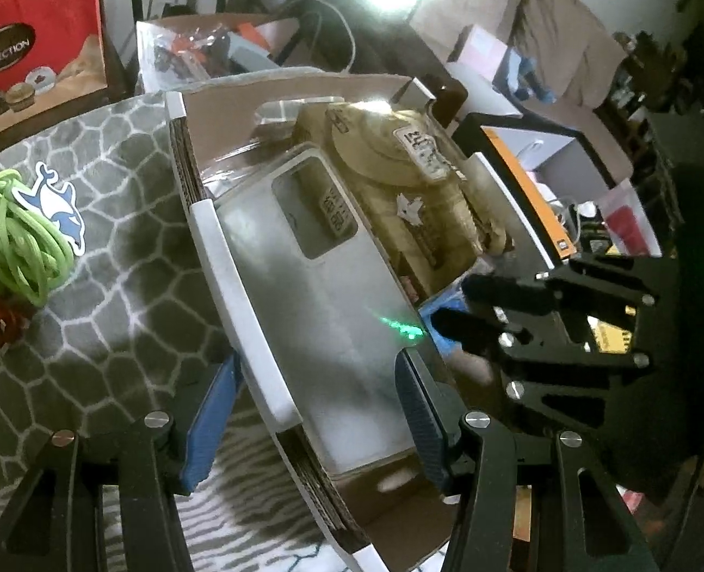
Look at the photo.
Q: By how much does the camera's distance to the spot at (375, 62) exceed its distance to the patterned cloth at (103, 300)?
A: 29.1 cm.
Q: how far away is the spot at (497, 326) from the dolphin sticker at (60, 207)
A: 24.7 cm.
Q: Tell me if the spot at (533, 246) is farther away than the dolphin sticker at (60, 207). (Y/N)
A: Y.
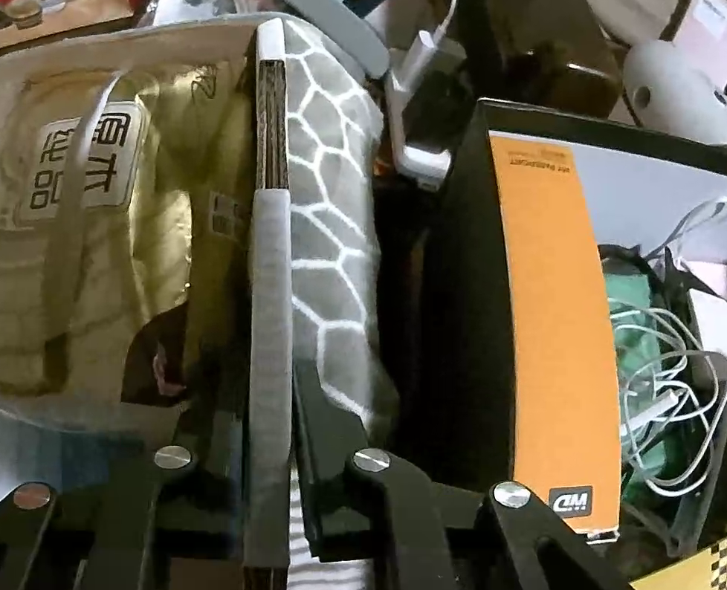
Q: By how much does the camera's distance to the orange card at (559, 323) exceed its distance to the spot at (183, 417)?
A: 4.0 cm.
Q: how far away is the spot at (282, 463) from the orange card at (559, 323)
A: 8.9 cm.
Q: Tell me if the spot at (100, 467) is farther away than the spot at (30, 508). (Y/N)
A: Y.
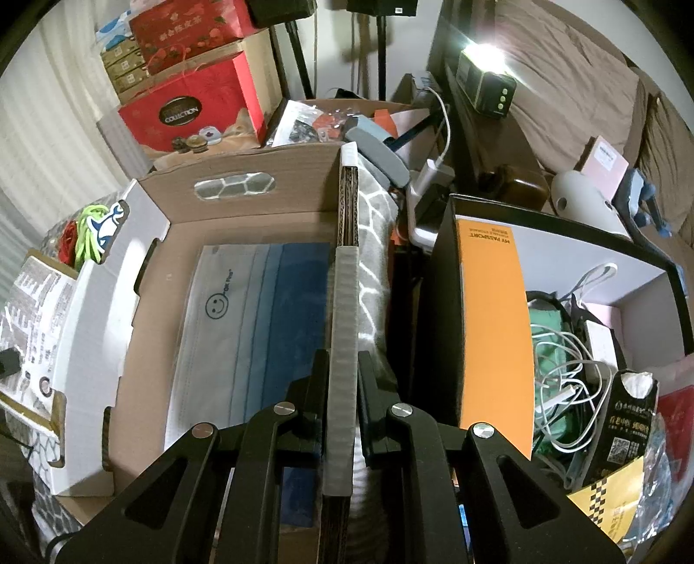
Q: By how much does the camera's distance to the spot at (289, 101) exceed its distance to the spot at (259, 446)?
A: 45.6 cm.
Q: how far away is the blue pack at (252, 330) from the spot at (526, 407)
A: 15.2 cm.
Q: Tell me if the spot at (393, 171) is farther away than the spot at (174, 175). (Y/N)
A: Y.
